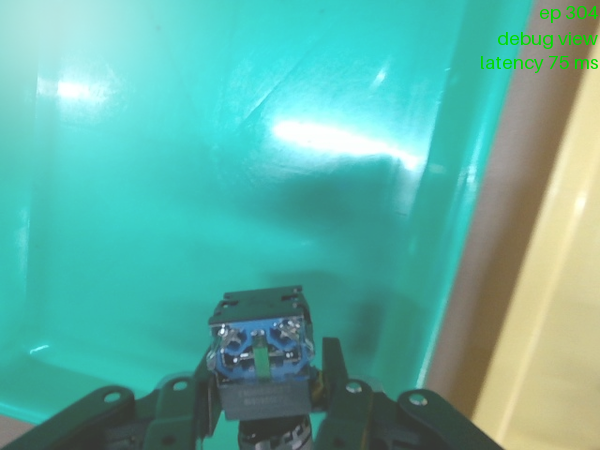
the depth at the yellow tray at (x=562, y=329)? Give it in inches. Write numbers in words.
seven inches
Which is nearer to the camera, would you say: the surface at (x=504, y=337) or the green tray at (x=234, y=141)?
the surface at (x=504, y=337)
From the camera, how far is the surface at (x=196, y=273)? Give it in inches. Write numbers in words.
eight inches
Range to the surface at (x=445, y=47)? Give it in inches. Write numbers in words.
seven inches
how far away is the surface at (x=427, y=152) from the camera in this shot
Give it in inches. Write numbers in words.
seven inches
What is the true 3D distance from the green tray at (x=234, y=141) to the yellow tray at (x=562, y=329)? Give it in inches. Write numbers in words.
seven inches
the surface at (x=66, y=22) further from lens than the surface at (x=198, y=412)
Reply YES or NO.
YES
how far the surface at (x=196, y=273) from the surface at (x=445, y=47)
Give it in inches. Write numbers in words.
seven inches
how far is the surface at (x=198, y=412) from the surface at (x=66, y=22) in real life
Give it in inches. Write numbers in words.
eight inches
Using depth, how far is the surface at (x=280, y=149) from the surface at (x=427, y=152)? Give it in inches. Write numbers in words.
three inches
